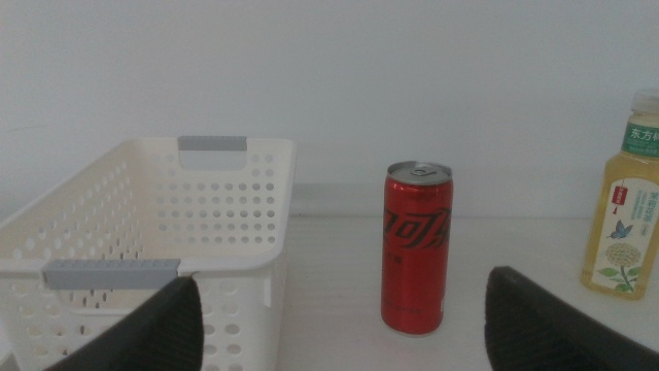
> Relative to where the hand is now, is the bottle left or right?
Pretty sure it's right.
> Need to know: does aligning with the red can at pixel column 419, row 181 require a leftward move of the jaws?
No.
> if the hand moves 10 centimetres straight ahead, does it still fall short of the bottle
Yes.
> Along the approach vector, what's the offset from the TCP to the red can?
23.0 centimetres.
